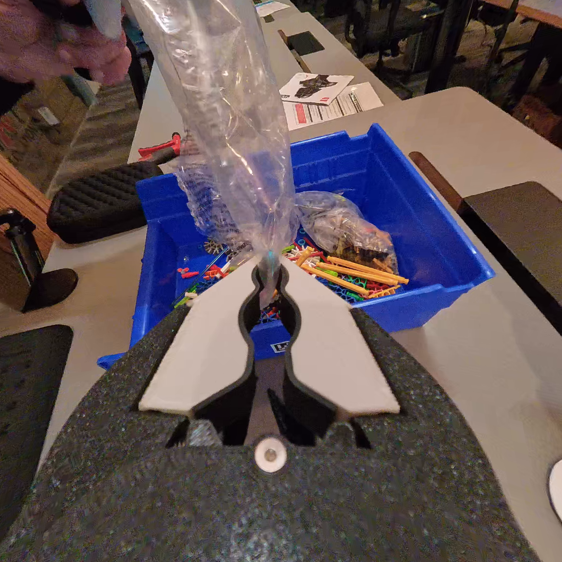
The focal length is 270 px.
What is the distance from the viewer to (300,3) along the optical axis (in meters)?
4.110

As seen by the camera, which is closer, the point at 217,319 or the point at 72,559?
the point at 72,559

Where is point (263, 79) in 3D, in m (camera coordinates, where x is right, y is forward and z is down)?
(-0.008, 0.112, -0.083)

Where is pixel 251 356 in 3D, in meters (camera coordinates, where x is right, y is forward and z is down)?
(-0.009, 0.076, 0.022)

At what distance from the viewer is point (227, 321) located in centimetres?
8.8

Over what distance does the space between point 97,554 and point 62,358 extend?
34.7 centimetres

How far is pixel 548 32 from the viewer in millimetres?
1412

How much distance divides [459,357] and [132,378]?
0.910 feet

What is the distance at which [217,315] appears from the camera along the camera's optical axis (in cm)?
9.1

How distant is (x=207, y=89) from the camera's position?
10.2cm

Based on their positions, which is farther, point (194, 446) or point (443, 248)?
point (443, 248)

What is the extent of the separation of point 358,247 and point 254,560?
0.262 metres

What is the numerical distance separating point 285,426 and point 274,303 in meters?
0.113

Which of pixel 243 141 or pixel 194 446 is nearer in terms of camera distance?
pixel 194 446

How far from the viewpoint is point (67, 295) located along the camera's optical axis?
0.356m

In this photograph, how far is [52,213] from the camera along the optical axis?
15.86 inches

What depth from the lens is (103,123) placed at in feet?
9.897

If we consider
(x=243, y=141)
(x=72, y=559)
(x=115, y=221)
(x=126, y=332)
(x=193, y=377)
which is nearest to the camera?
(x=72, y=559)

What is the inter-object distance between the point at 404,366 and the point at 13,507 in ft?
1.134

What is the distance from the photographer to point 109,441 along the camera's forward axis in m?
0.055

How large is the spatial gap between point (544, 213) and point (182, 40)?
1.362ft

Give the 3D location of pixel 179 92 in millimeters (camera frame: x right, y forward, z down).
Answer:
(-39, 101, -71)

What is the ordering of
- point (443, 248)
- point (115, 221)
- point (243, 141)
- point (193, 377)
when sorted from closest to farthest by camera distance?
1. point (193, 377)
2. point (243, 141)
3. point (443, 248)
4. point (115, 221)
